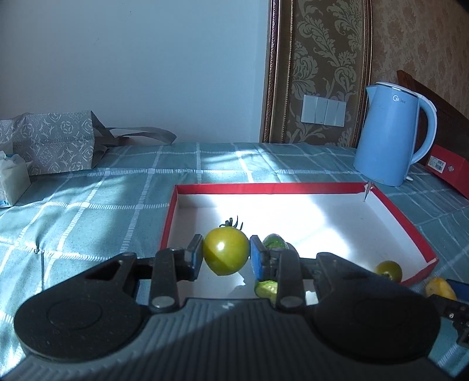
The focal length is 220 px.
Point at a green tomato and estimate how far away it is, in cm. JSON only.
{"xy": [225, 249], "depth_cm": 13.2}
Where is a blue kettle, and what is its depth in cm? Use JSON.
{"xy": [385, 156], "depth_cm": 39.9}
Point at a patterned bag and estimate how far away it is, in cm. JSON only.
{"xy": [67, 142], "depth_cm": 35.6}
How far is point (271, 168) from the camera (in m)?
0.437
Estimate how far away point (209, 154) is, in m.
0.480
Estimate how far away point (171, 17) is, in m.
0.487
